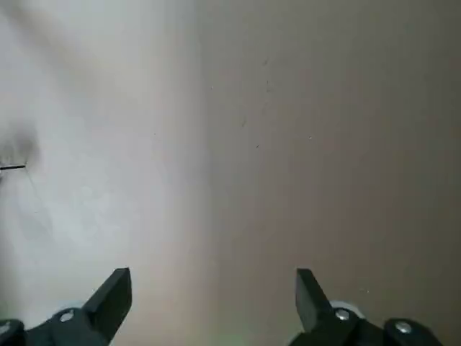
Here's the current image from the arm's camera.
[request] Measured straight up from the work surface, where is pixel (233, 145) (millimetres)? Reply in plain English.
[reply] Its height is 0 mm.
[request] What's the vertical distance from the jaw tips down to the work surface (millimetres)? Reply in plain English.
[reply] The drop is 457 mm.
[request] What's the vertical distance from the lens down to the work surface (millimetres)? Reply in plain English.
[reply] The camera is at 601 mm.
